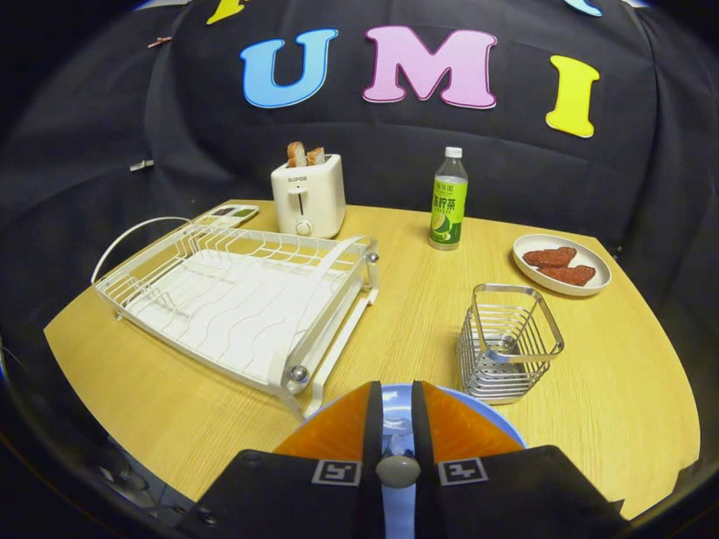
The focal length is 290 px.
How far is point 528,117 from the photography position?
21.22 inches

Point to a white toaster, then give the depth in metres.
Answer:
[307,195], 0.497 metres

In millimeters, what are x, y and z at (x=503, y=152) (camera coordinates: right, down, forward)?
(361, -353, 614)

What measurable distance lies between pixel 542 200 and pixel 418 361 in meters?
0.66

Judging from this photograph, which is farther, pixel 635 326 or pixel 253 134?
pixel 253 134

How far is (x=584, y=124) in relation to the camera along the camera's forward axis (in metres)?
0.49

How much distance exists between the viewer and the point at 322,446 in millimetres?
82

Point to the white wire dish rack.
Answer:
(239, 300)

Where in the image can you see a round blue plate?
[500, 421]

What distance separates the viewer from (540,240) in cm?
49.3

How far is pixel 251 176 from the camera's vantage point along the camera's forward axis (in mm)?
828

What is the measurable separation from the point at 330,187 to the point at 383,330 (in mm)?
316

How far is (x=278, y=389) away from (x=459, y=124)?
0.73 m

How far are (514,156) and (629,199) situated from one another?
0.45m

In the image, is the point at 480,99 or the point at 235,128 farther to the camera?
the point at 235,128

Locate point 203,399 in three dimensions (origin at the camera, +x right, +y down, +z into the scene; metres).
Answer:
(-0.181, 0.163, 0.253)

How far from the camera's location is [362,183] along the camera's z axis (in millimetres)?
761

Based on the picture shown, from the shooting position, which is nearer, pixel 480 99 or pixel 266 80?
pixel 480 99

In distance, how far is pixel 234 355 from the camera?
0.31 m

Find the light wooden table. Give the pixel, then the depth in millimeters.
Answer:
(409, 330), 346 millimeters

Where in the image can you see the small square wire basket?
(508,341)

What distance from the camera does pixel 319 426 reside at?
0.321 feet

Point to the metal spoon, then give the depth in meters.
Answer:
(397,468), 0.069 meters
